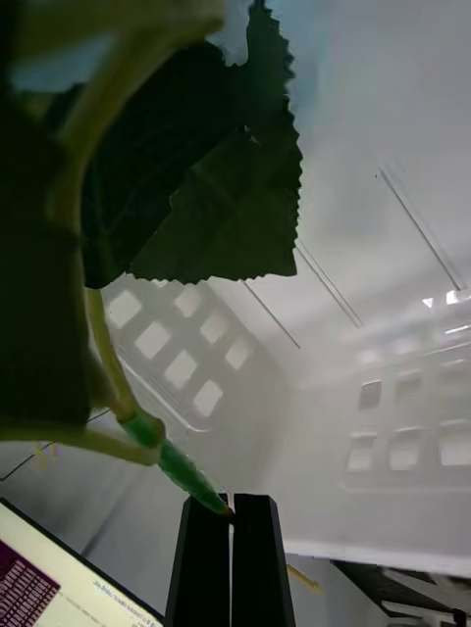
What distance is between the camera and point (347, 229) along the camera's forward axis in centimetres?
20.1

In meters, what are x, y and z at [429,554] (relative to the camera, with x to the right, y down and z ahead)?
(0.079, 0.098, 0.154)

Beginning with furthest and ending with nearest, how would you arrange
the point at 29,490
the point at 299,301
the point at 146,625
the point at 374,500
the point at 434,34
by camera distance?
the point at 29,490
the point at 146,625
the point at 299,301
the point at 374,500
the point at 434,34

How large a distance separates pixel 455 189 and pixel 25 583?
4.777 ft

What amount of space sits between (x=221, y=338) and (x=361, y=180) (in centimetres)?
13.2

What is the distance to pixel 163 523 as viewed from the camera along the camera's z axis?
1.689 meters

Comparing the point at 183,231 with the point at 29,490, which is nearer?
the point at 183,231

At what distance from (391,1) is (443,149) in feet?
0.194

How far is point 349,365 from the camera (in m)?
0.256

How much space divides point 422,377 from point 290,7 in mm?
193

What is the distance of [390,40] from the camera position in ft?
0.483

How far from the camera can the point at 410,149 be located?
167 mm

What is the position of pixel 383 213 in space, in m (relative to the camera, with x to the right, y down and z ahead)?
(0.073, -0.050, 0.188)

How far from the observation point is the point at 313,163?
187mm

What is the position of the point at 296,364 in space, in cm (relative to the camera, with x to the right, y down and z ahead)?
(4.5, 3.7, 27.7)

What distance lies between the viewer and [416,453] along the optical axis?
7.47 inches

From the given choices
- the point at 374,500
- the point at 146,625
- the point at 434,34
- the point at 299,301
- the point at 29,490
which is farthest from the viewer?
the point at 29,490

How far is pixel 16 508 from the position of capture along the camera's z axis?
1.234 meters

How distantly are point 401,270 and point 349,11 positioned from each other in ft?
0.387

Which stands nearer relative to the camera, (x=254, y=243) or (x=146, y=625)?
(x=254, y=243)

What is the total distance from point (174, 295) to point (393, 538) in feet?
0.572

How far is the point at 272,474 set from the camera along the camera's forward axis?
0.243m

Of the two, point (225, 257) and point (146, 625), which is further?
point (146, 625)
